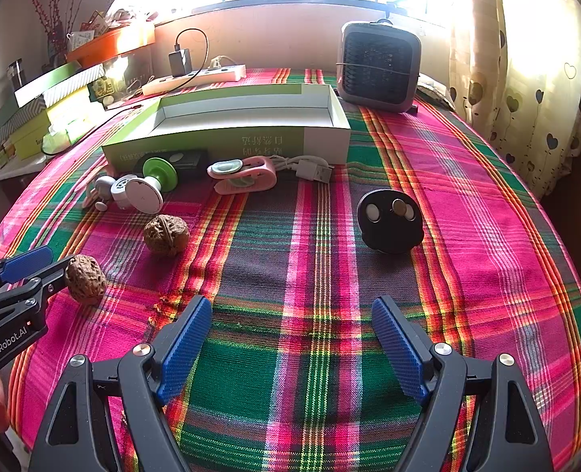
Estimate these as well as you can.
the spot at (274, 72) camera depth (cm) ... 49.7
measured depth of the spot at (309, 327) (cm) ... 11.4
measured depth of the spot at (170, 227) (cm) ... 13.1
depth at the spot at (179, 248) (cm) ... 13.6
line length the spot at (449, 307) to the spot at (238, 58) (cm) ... 73.6
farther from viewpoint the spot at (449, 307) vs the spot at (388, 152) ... spot at (388, 152)
